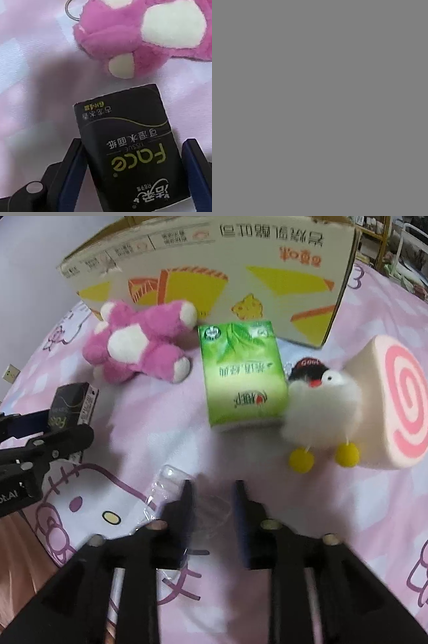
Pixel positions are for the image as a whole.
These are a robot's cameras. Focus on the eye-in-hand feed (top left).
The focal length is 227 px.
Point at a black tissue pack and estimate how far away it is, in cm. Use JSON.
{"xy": [130, 151], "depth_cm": 10.4}
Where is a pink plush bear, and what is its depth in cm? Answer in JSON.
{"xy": [156, 27], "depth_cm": 13.5}
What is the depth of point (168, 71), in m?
0.163
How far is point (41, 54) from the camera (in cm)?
15.7
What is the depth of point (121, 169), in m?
0.102
